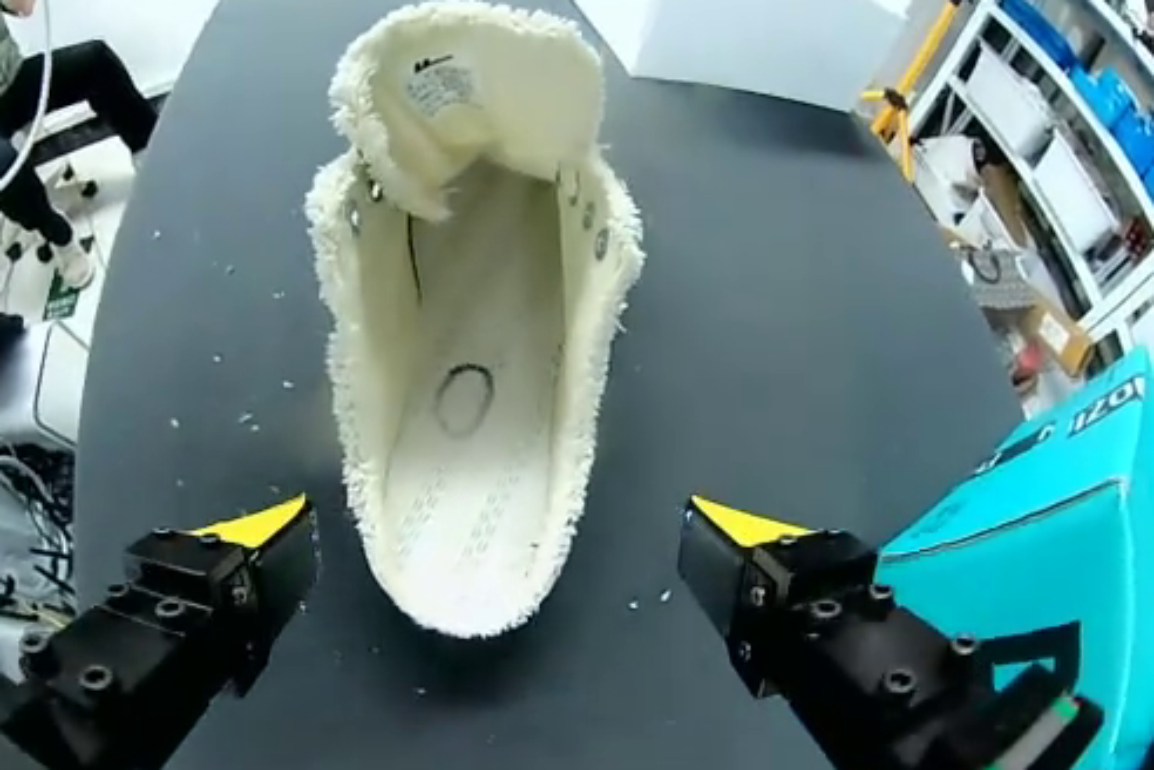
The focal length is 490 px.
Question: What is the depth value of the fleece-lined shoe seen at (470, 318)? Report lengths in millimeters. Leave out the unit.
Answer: 219

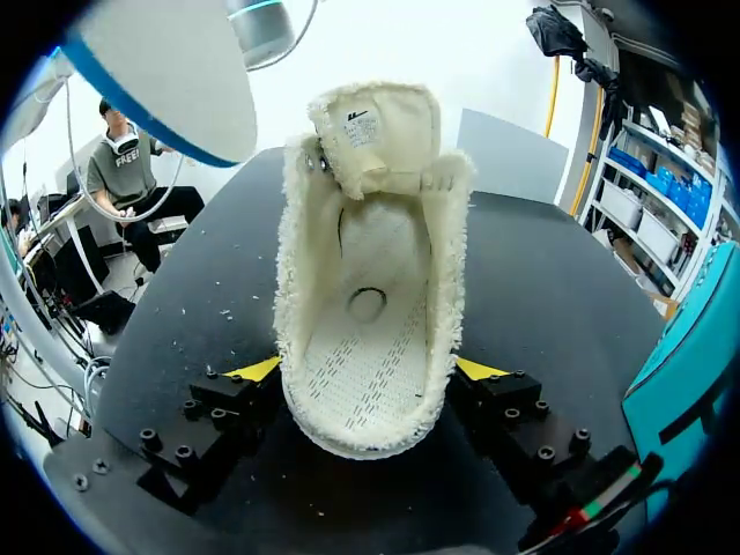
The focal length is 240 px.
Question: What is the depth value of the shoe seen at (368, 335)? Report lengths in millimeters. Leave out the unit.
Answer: 128

